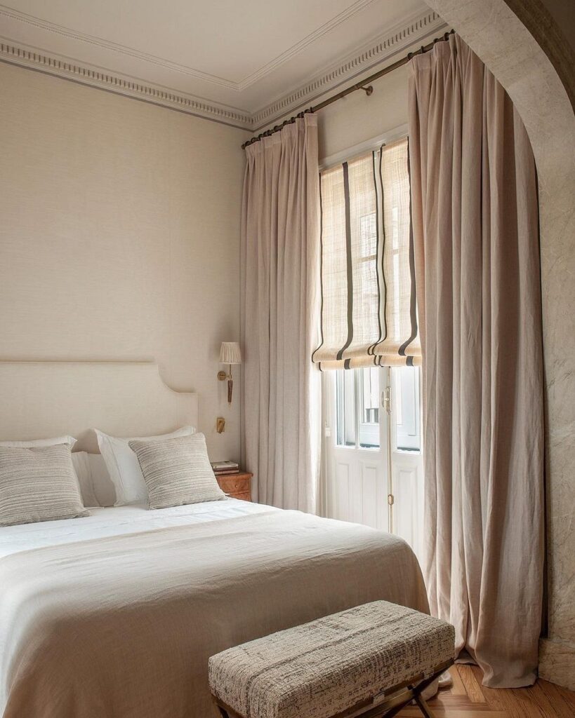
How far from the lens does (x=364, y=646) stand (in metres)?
2.03

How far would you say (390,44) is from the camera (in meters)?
3.71

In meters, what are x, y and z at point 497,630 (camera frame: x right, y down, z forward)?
(0.95, 1.23, 2.91)

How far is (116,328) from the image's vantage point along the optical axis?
421cm

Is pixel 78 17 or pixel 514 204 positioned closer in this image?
pixel 514 204

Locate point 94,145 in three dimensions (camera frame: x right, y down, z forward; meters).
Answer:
(-1.25, -1.39, 4.17)

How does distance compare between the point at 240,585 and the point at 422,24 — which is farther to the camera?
the point at 422,24

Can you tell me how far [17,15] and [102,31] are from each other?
1.51 feet

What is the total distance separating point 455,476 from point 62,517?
197cm

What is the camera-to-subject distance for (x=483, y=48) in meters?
2.54

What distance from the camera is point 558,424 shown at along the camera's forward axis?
2.81 metres

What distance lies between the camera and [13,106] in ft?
12.7

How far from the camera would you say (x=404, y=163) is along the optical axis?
3.70 m

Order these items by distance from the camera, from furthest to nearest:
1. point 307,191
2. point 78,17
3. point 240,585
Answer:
point 307,191 > point 78,17 > point 240,585

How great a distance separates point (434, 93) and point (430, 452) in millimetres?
1855

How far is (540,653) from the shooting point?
111 inches

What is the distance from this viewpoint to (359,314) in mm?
3971

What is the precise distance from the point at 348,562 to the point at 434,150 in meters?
2.10

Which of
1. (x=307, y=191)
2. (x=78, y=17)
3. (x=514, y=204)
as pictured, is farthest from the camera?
(x=307, y=191)

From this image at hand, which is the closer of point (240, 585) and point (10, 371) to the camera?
point (240, 585)

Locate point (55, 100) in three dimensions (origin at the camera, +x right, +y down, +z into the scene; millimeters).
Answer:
(-1455, -1624, 4027)

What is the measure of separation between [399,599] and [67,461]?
1898mm

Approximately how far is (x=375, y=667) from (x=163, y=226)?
3.30 metres
